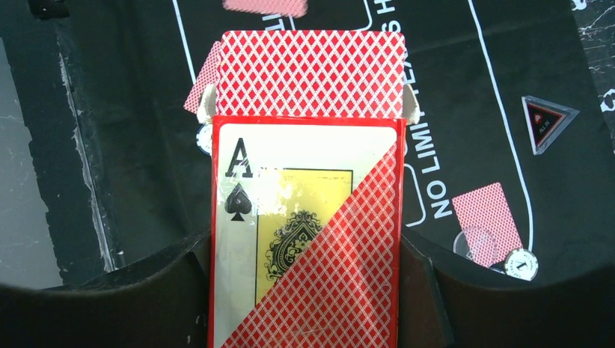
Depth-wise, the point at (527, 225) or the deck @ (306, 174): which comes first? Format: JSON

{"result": "deck @ (306, 174)"}

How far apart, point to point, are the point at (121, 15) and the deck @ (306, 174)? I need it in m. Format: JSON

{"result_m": 0.39}

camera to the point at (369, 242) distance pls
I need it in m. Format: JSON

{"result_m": 0.11}

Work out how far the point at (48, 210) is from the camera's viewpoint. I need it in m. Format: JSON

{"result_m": 0.35}

